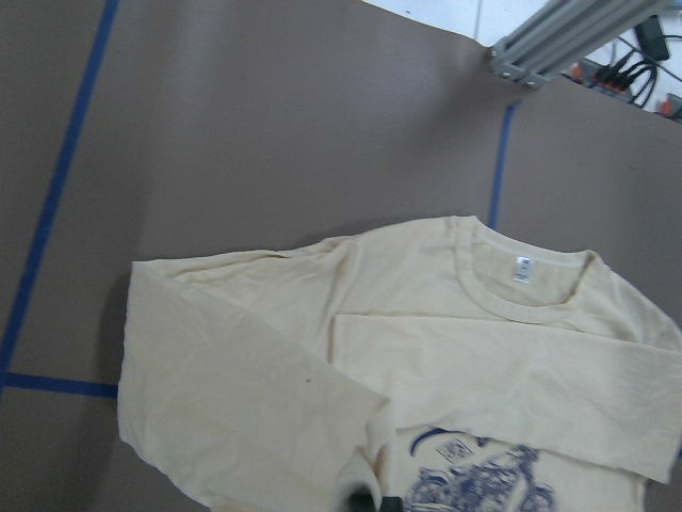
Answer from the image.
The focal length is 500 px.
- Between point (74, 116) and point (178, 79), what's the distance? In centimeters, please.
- roughly 8.9 centimeters
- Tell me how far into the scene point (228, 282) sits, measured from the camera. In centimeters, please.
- Somewhere near 41.9 centimeters.
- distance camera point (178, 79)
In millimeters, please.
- It's about 426 millimeters away.
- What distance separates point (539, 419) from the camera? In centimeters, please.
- 50.1 centimeters from the camera.
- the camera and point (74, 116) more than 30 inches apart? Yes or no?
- no
